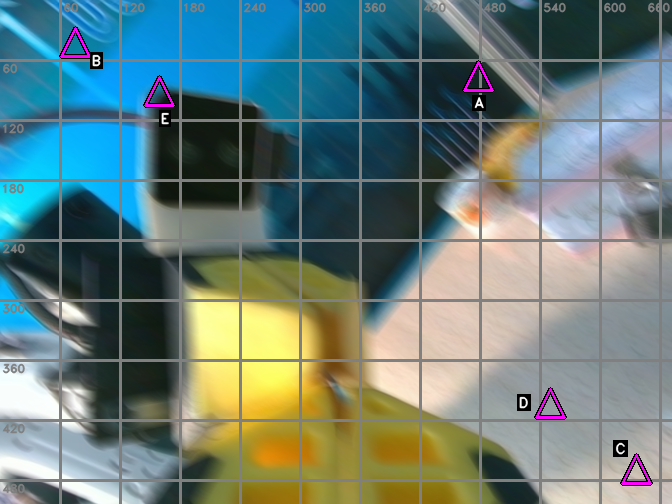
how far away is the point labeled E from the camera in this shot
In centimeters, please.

13.8 cm

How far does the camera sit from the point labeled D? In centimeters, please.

31.6 cm

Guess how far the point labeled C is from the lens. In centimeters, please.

24.1 cm

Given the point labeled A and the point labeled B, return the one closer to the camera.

the point labeled B

